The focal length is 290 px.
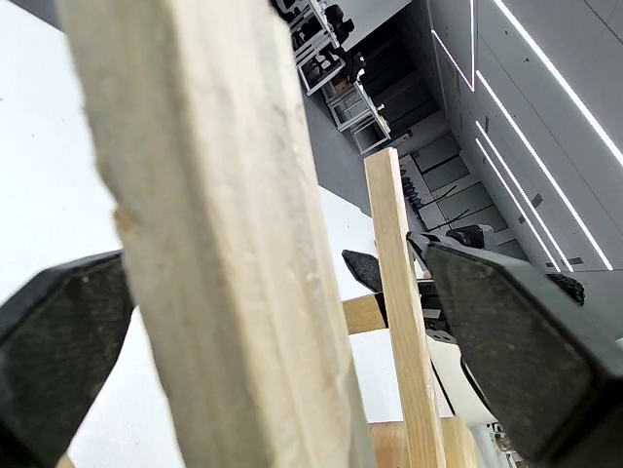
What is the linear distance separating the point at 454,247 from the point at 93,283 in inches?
3.76

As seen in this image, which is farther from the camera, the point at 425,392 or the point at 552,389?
the point at 425,392

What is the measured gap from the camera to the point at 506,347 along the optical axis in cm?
6.6

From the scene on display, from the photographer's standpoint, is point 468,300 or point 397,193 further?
point 397,193

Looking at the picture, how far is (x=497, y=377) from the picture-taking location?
2.77 inches

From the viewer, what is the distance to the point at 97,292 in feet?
0.240

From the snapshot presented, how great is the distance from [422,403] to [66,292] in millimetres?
162

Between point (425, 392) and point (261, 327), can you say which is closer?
point (261, 327)

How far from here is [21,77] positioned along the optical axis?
0.764 ft

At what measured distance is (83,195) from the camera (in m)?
0.238

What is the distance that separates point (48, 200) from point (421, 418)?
0.927 ft

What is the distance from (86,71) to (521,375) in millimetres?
102

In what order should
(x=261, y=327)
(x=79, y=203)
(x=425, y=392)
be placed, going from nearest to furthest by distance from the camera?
(x=261, y=327)
(x=425, y=392)
(x=79, y=203)

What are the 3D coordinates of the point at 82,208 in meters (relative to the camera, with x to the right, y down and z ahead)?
(-0.175, -0.027, 0.234)

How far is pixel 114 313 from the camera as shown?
78mm

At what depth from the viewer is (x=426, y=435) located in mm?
156

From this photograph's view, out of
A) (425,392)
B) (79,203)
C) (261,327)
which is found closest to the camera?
(261,327)

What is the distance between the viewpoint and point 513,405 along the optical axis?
0.067 metres

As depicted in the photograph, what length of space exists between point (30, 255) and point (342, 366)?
22.4 cm

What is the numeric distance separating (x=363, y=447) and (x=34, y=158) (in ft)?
0.923

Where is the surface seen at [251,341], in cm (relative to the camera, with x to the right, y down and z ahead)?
(-0.9, 1.6, 4.9)

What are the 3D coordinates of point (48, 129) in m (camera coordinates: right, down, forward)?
(-0.206, -0.091, 0.235)

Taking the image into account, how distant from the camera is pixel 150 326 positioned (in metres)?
0.055
